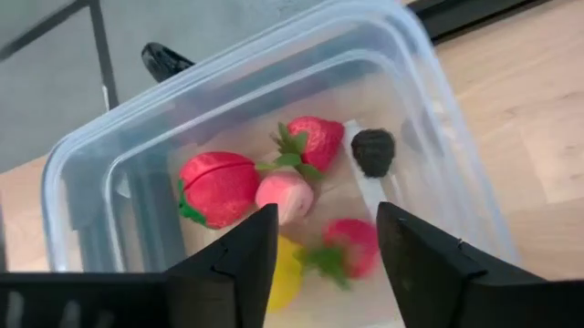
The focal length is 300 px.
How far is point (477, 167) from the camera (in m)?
0.095
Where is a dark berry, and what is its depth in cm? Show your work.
Location: (373, 149)
Endpoints: (373, 129), (373, 177)
Apparent size = 177 - 129 = 48 px
Physical size ~ 2.7 cm
Distance from the camera = focal length * physical size / apparent size = 300 * 2.7 / 48 = 16.9 cm
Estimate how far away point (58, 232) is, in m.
0.151
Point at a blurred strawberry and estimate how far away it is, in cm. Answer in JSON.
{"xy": [351, 248], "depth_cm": 16.7}
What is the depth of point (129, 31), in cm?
134.0
